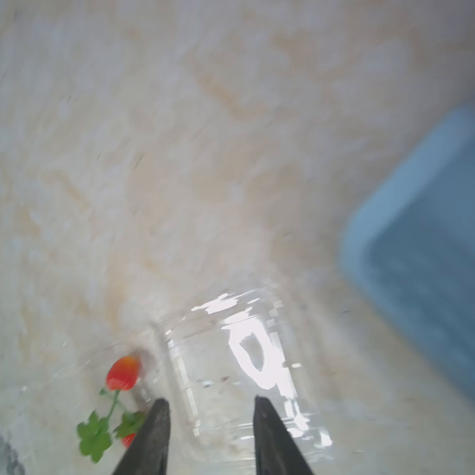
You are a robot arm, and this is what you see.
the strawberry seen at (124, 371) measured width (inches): 0.8
